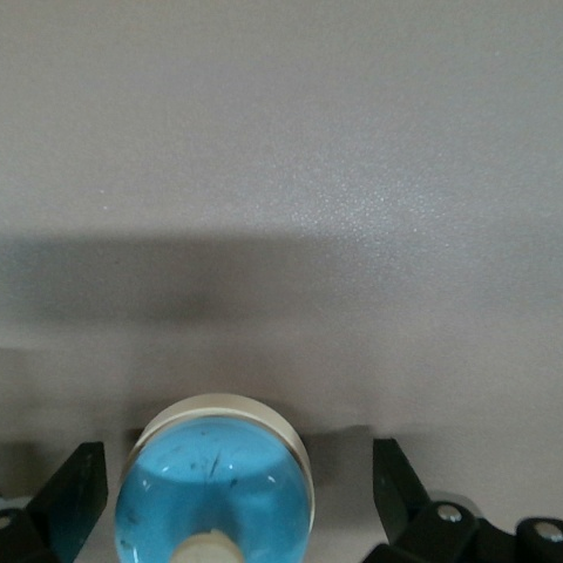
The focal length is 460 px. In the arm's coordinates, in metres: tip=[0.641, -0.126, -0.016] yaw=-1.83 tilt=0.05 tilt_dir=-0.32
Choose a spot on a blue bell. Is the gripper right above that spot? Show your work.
Blue bell: at (214, 488)
Spot straight below the gripper: (239, 448)
Error right in the picture ≈ -0.005 m
Error up in the picture ≈ 0.007 m, ignoring height (the point only appears below the landing spot because of the viewpoint)
Picture right, in the arm's axes = (cos(yaw), sin(yaw)) = (cos(-1.83), sin(-1.83)) = (-0.256, -0.967)
Picture up, in the arm's axes = (-sin(yaw), cos(yaw)) = (0.967, -0.256)
Move = error right * picture right + error up * picture up = -0.005 * (-0.256, -0.967) + 0.007 * (0.967, -0.256) = (0.008, 0.003) m
Goal = tip + move = (0.641, -0.126) + (0.008, 0.003) = (0.649, -0.123) m
Distance to move = sqrt(0.008^2 + 0.003^2) = 0.009 m
Lined up (within 0.02 m)? 0.009 < 0.02, so yes
